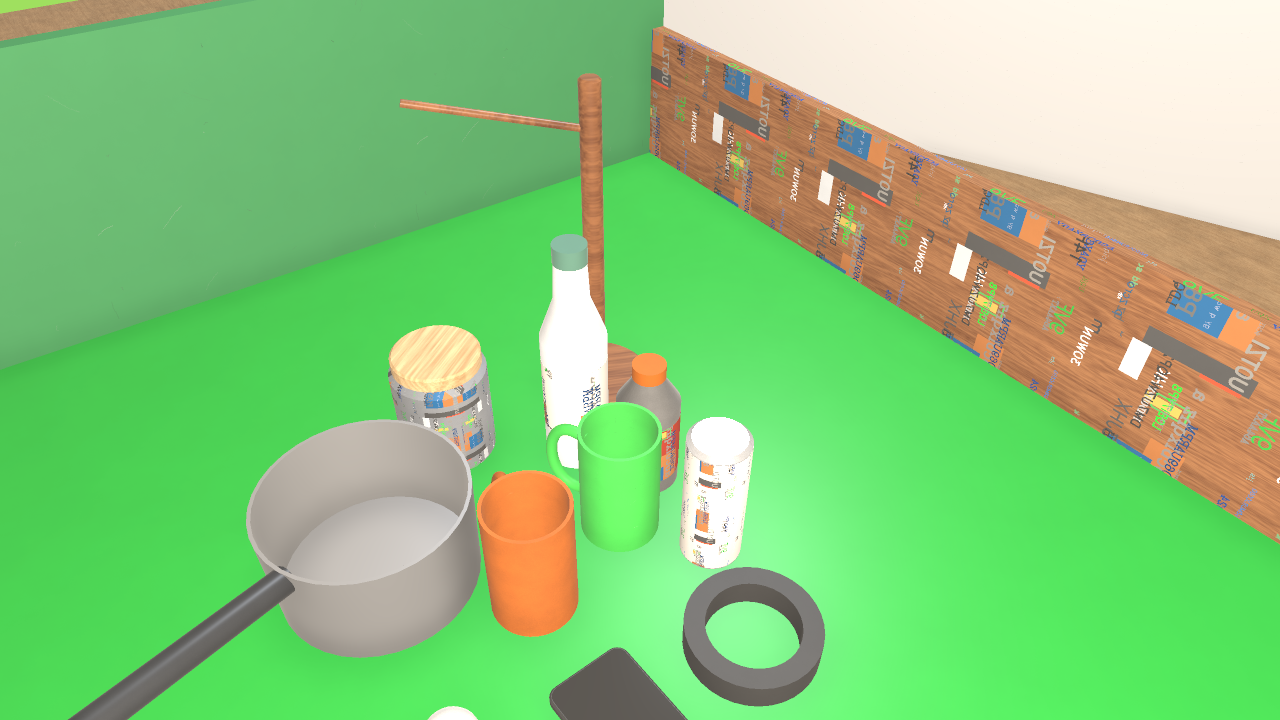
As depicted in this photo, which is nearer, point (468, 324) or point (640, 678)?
point (640, 678)

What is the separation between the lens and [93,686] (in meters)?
0.676

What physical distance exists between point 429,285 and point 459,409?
33.2 cm

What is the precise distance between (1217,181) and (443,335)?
266.1cm

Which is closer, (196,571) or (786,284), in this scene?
(196,571)

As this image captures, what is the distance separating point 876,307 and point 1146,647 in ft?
1.535

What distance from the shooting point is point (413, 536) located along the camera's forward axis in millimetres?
784

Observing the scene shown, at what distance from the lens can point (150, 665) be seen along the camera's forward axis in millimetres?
564

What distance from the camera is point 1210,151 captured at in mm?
2608

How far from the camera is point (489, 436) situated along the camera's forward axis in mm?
847

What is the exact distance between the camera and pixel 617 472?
71.5 cm

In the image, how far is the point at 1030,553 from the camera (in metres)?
0.783

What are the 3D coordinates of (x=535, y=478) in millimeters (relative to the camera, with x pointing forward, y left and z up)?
(696, 81, -92)

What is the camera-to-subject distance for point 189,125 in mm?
940

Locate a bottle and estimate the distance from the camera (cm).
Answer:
[572, 345], 76.3 cm

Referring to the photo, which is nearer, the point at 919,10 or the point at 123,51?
the point at 123,51

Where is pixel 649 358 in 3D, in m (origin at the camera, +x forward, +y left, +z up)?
(0.774, -0.008, 0.001)

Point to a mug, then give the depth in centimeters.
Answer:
(611,482), 72.3 centimeters

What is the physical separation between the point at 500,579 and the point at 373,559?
0.151 meters
